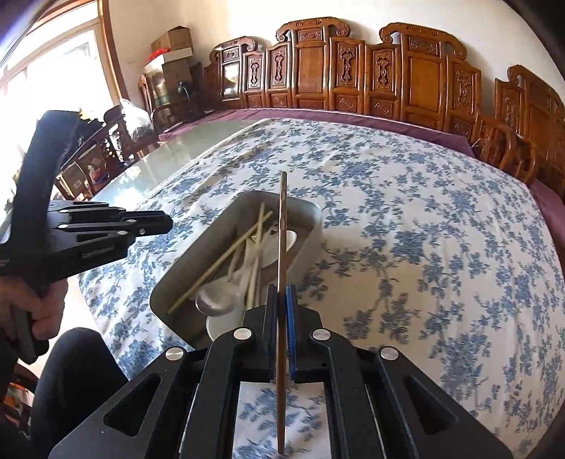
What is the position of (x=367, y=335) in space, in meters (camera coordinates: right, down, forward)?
(0.087, 0.098, 0.192)

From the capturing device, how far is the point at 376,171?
39.3 cm

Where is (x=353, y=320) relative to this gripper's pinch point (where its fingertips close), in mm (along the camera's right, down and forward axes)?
(73, 49, 77)

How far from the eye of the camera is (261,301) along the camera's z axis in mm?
236

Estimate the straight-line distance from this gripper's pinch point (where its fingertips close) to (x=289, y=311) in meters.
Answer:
0.033

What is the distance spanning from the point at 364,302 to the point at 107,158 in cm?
135.9

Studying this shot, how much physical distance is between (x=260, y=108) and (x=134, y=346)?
1567 millimetres

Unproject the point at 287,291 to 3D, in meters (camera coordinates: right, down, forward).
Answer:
(0.003, 0.028, 0.114)

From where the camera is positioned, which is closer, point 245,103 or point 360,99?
point 360,99

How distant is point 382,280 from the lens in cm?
23.2

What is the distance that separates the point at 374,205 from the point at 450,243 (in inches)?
5.40

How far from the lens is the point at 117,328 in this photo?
0.220 meters

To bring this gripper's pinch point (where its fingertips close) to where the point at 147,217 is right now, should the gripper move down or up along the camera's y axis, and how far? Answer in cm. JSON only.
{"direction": "up", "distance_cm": 5.5}

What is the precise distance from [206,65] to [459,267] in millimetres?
2180

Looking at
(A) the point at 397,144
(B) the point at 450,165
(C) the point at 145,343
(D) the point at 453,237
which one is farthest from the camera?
(A) the point at 397,144

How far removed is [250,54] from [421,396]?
72.52 inches

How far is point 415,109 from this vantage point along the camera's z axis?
2.830 ft

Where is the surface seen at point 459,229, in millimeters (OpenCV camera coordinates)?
(285, -14, 262)

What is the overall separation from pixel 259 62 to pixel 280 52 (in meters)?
0.188

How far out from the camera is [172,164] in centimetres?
57.3

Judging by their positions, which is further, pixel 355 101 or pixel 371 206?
pixel 355 101

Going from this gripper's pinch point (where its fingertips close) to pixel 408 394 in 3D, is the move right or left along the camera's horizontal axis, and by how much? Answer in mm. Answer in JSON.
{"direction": "right", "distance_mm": 36}

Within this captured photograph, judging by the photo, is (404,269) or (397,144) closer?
(404,269)

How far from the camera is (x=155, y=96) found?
53.76 inches

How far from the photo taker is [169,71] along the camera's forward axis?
1.267 meters

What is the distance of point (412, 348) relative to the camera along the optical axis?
6.70 inches

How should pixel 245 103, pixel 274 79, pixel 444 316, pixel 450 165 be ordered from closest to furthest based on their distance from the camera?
pixel 444 316 → pixel 450 165 → pixel 274 79 → pixel 245 103
